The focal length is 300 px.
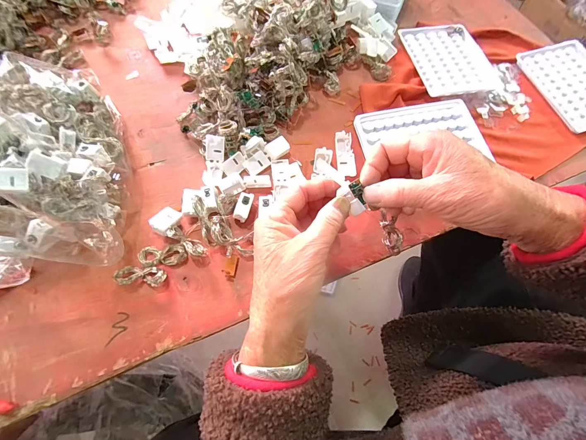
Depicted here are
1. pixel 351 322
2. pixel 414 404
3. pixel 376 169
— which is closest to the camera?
pixel 376 169

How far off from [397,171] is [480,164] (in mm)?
63

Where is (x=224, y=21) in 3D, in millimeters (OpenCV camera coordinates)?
(-91, -263, 400)

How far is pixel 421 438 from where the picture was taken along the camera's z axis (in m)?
0.186

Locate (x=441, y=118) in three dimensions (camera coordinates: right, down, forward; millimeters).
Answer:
(170, -117, 346)

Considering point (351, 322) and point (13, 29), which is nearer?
point (13, 29)

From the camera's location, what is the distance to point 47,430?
0.548 meters

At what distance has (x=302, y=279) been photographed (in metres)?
0.203

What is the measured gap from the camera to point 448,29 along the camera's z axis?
0.418 metres

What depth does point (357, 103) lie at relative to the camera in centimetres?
37.2

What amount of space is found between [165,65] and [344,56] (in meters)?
0.242

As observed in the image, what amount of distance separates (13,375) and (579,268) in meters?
0.448

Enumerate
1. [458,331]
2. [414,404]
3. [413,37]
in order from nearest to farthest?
[414,404], [458,331], [413,37]

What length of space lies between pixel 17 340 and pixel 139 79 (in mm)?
327

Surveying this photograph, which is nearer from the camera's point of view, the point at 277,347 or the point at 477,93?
the point at 277,347

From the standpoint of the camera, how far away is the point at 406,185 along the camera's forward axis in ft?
0.715

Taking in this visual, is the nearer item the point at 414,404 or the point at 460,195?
the point at 460,195

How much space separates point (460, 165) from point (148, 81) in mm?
391

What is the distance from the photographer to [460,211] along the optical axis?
207 mm

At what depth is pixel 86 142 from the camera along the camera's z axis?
1.032 feet

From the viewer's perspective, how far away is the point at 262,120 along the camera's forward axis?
36.1 centimetres

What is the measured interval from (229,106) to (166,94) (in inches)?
4.66

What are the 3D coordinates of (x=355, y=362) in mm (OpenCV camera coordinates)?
(154, 353, 748)
